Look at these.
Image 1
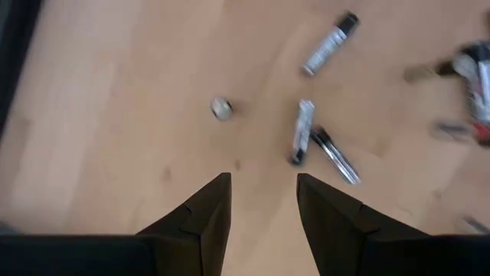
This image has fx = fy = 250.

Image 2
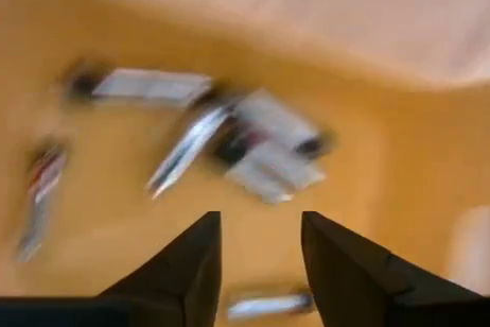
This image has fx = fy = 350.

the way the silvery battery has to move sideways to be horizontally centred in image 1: left.
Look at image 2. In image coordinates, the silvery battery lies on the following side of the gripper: left.
